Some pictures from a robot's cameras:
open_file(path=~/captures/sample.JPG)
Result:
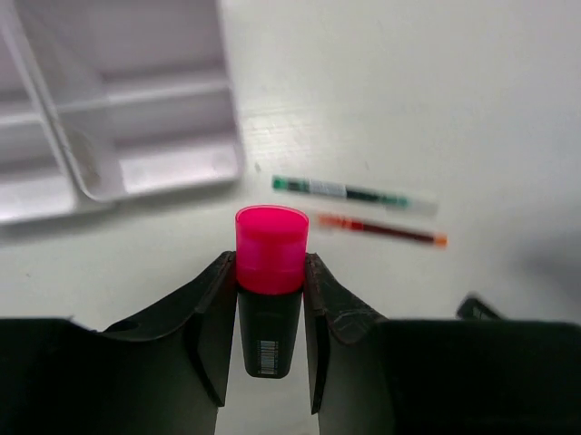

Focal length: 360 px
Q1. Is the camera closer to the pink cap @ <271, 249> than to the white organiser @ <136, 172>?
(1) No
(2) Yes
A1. (2) Yes

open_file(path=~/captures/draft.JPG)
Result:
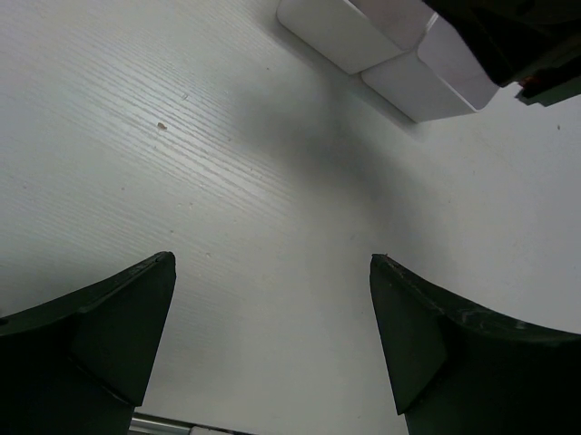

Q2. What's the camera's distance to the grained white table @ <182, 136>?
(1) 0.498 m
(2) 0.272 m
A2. (2) 0.272 m

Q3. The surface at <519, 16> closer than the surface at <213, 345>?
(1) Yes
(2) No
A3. (1) Yes

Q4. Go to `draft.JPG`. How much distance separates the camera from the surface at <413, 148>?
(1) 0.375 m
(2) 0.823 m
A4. (1) 0.375 m

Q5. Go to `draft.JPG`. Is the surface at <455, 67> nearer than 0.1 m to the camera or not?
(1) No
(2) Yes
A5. (1) No

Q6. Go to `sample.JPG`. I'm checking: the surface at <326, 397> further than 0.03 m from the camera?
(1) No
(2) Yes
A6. (2) Yes

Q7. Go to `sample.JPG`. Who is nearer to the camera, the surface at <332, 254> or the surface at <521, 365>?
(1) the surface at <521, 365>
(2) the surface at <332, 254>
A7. (1) the surface at <521, 365>

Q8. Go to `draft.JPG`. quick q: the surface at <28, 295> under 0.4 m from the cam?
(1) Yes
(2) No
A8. (1) Yes

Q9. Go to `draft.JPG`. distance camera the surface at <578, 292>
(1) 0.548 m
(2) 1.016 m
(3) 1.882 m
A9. (1) 0.548 m

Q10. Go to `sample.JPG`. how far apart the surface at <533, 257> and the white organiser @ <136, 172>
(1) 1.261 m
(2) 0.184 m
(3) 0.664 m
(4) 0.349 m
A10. (4) 0.349 m

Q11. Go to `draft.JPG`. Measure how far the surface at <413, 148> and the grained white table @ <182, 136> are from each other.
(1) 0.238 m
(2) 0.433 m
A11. (1) 0.238 m

